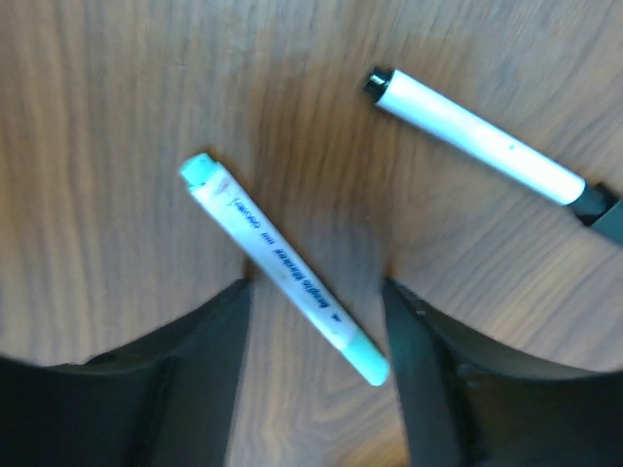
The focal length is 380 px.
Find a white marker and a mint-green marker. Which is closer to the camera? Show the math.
White marker: at (477, 136), depth ≈ 10.5 cm
Mint-green marker: at (277, 264), depth ≈ 13.6 cm
Depths: 10.5 < 13.6
Closer: white marker
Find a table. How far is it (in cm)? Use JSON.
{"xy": [98, 146], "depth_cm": 12.2}
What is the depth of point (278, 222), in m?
0.135
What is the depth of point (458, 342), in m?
0.082
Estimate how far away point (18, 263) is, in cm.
15.3
